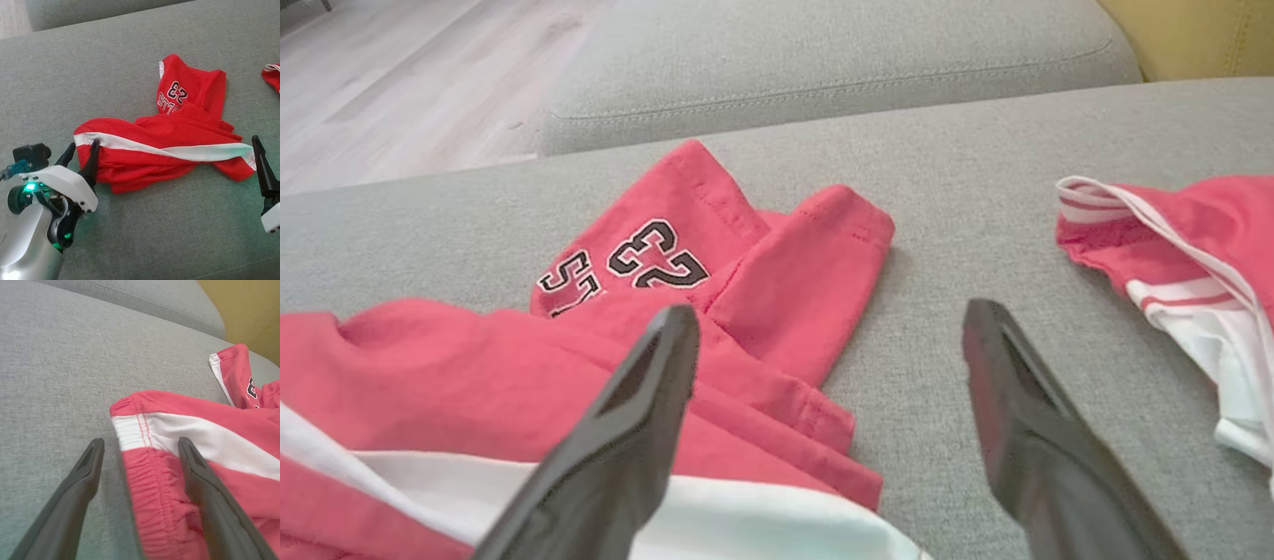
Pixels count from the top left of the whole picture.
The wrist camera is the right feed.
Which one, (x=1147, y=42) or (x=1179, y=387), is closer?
(x=1179, y=387)

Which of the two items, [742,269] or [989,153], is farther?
[989,153]

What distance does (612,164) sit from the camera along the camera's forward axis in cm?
42.1

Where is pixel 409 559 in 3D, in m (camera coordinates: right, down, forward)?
(-0.096, 0.073, 0.179)

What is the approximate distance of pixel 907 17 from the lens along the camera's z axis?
23.29 inches

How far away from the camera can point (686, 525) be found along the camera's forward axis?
170 mm

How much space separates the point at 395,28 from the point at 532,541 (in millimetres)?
2705

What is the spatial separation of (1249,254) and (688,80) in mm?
477

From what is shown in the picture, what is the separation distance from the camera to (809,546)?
0.543 ft

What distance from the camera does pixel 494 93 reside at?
1.639m

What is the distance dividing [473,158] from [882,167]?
1.232 m

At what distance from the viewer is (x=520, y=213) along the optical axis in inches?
14.79

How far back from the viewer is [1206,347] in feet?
0.646

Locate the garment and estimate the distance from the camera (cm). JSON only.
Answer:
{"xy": [403, 380], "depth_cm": 19.5}

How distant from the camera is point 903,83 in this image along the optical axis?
21.71 inches

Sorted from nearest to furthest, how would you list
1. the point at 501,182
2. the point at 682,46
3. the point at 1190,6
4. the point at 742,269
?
the point at 742,269
the point at 501,182
the point at 1190,6
the point at 682,46

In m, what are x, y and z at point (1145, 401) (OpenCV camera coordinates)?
(0.122, 0.040, 0.211)

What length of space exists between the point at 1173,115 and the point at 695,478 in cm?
34.8
